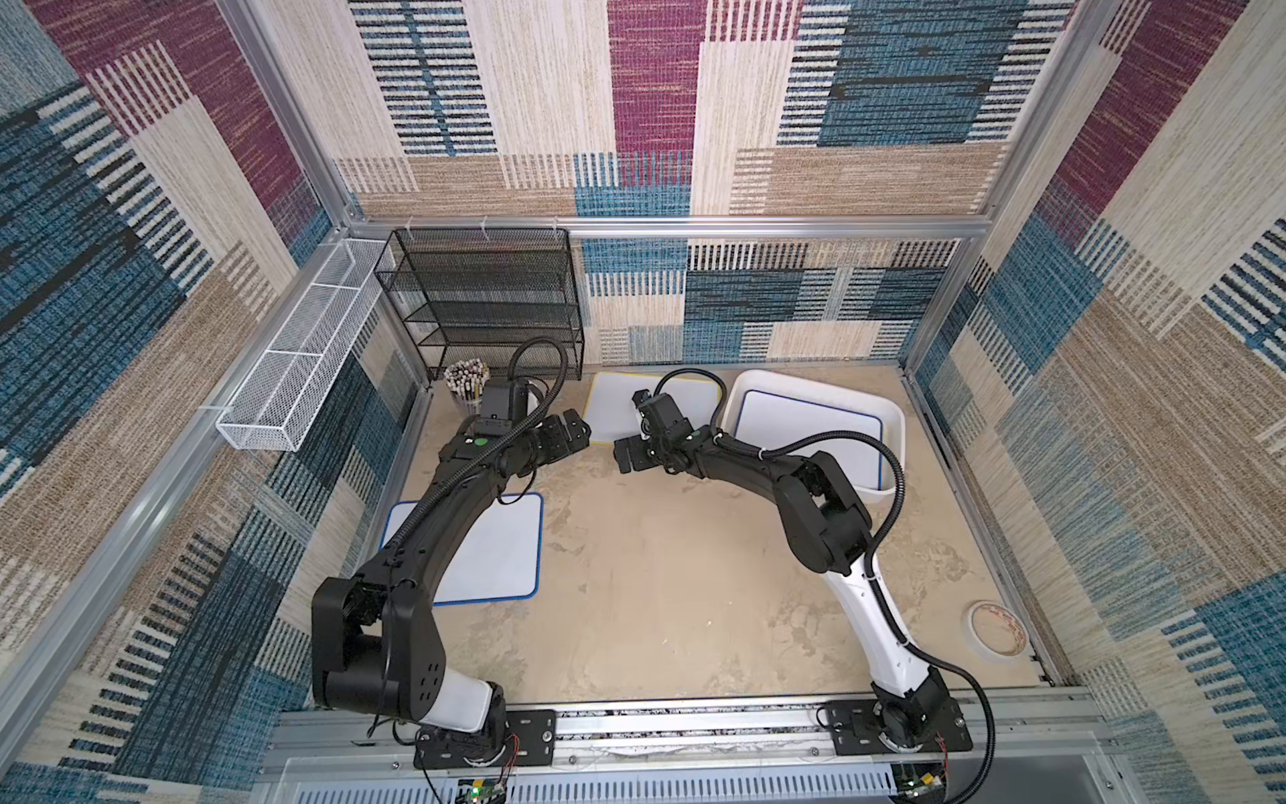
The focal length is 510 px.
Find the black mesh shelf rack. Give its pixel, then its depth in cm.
(504, 297), 110.8 cm
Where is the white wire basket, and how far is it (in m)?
(276, 407), 0.714 m
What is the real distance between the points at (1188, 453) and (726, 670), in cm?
67.4
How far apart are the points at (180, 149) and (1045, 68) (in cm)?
122.4
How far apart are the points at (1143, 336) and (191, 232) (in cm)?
124.0
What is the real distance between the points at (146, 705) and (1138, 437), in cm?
127.0
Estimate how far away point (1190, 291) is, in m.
0.614
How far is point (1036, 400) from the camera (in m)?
0.873
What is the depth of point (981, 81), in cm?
79.8
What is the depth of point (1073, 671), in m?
0.817
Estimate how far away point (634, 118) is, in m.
0.828
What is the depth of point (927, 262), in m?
1.065
